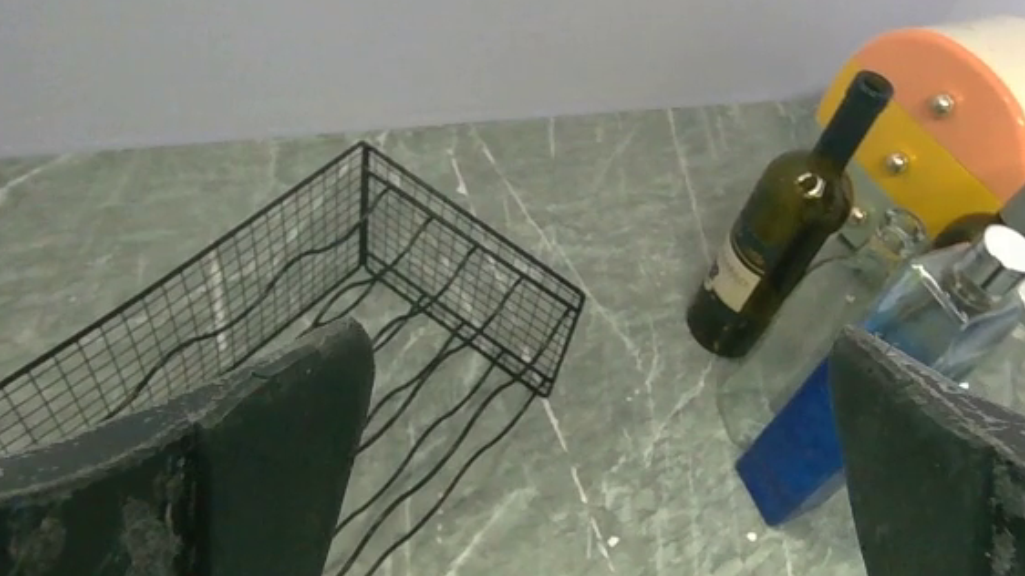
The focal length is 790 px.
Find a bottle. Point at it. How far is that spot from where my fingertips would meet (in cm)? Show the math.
Where the fingertips would meet: pixel (596, 331), depth ≈ 14.9 cm
Bottle: pixel (794, 210), depth ≈ 58.8 cm
Ahead = object depth − fingertip depth = 58.8 − 14.9 = 43.9 cm
Right of the fingertips ≈ 12.9 cm
Down from the fingertips ≈ -3.8 cm
Straight-line distance = √(ahead² + right² + down²) = √(43.9² + 12.9² + (-3.8)²) = 45.9 cm
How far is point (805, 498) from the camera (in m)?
0.588
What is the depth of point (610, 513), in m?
0.593
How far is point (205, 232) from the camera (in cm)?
65.1
